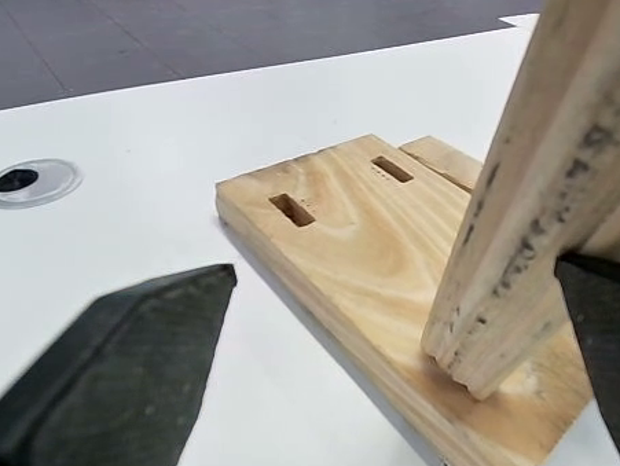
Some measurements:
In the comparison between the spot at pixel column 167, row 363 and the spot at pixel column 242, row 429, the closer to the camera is the spot at pixel column 167, row 363.
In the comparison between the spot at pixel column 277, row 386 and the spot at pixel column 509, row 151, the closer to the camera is the spot at pixel column 509, row 151.
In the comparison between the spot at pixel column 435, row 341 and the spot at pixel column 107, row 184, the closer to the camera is the spot at pixel column 435, row 341.
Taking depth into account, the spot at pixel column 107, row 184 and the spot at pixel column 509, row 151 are 0.299 m apart.
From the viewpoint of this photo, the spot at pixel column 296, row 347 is 0.206 m away.
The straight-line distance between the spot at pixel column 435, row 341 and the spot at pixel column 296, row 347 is 0.078 m.
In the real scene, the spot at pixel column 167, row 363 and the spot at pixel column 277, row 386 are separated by 0.127 m, point to point.
